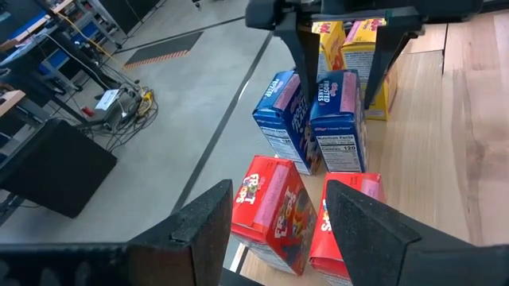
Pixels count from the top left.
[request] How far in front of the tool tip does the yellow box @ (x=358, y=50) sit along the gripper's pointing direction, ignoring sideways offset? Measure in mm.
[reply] ~207mm
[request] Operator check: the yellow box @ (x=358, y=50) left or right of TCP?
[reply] Right
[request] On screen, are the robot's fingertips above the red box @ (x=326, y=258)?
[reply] Yes
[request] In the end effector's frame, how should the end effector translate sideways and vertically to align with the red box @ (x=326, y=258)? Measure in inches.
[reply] 1.4in to the right, 2.7in down
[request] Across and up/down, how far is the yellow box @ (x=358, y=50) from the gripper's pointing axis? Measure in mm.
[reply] 102mm to the right, 58mm up
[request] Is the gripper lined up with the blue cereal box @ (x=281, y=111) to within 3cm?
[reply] Yes
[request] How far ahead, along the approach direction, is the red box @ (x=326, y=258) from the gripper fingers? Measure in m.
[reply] ~0.033m
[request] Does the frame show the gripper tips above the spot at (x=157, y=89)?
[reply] No
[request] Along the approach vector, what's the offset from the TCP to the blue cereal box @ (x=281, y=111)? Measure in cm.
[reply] ~16.7cm
